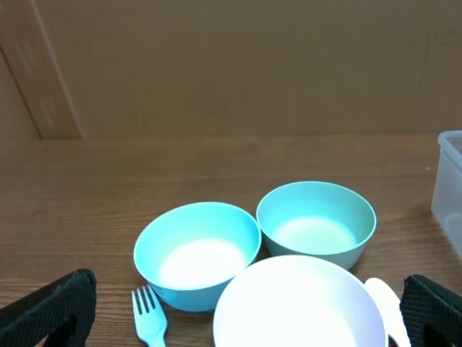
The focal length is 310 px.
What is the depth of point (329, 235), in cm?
35.7
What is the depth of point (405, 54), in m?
0.52
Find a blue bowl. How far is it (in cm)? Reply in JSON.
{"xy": [197, 245], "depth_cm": 34.8}
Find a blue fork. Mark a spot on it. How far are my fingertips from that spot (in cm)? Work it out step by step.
Where the fingertips would meet: pixel (248, 285), depth ~ 9.5 cm
Blue fork: pixel (150, 319), depth ~ 26.9 cm
Ahead = object depth - fingertip depth = 26.9 - 9.5 = 17.4 cm
Right of the fingertips ~ -8.6 cm
Down from the fingertips ~ 9.2 cm
Total distance = sqrt(ahead**2 + right**2 + down**2) = sqrt(17.4**2 + (-8.6)**2 + 9.2**2) = 21.5 cm
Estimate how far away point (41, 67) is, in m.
0.59
